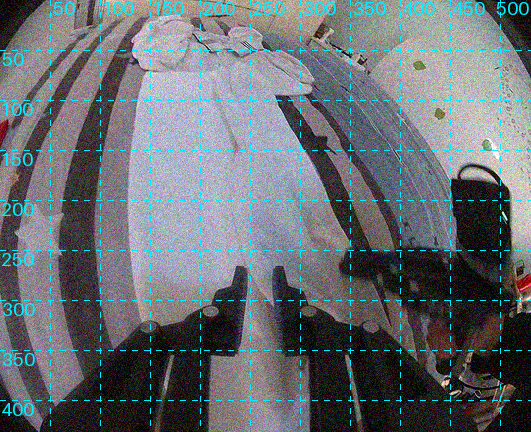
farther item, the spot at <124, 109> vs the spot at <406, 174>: The spot at <406, 174>.
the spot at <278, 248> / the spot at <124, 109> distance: 27.1 centimetres.
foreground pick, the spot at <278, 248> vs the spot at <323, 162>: The spot at <278, 248>.
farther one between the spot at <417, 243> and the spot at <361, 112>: The spot at <361, 112>.
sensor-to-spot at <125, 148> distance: 18.8 centimetres.
